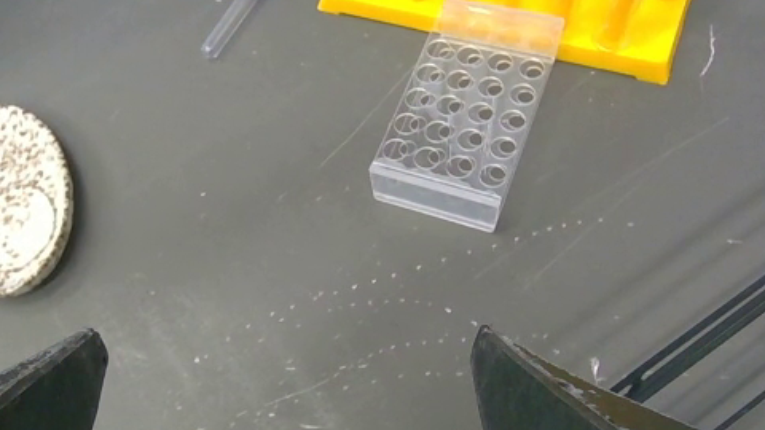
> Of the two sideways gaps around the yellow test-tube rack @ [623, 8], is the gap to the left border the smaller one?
no
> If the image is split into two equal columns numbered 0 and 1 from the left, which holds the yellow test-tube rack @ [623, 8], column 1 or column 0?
column 1
